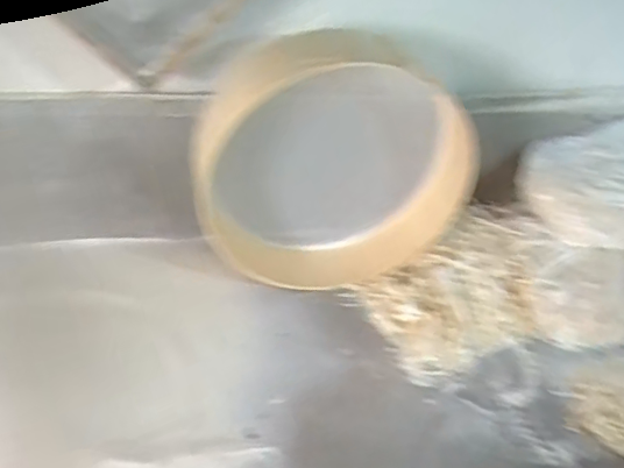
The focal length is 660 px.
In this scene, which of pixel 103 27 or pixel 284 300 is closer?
pixel 103 27

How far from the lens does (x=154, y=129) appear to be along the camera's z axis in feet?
2.512

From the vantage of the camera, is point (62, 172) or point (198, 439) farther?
point (62, 172)

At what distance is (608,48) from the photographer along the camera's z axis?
0.958m

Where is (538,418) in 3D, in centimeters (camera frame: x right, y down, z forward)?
(24.1, 19.7, 70.3)

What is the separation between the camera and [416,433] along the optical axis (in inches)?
26.41

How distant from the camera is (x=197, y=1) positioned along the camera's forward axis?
24.02 inches

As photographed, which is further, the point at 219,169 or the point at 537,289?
the point at 537,289

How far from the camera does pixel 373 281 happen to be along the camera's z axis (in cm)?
83.0

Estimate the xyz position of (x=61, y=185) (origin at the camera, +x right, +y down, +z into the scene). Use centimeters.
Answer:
(-30.5, -5.9, 80.2)

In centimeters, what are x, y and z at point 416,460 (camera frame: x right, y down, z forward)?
(10.1, 22.0, 64.0)

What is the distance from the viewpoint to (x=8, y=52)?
0.674m

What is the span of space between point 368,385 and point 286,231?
210 millimetres

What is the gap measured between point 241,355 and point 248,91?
28.4 centimetres

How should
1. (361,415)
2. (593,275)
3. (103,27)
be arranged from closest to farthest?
(103,27) < (361,415) < (593,275)

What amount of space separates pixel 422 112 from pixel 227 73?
0.738 ft

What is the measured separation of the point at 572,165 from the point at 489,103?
138 mm

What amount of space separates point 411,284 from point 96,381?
15.02 inches

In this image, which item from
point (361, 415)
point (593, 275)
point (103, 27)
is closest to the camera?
point (103, 27)

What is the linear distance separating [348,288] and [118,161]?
32.1 centimetres

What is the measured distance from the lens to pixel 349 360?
2.452 feet

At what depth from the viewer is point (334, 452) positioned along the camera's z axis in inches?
25.37

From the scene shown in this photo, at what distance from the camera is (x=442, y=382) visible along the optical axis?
2.381ft
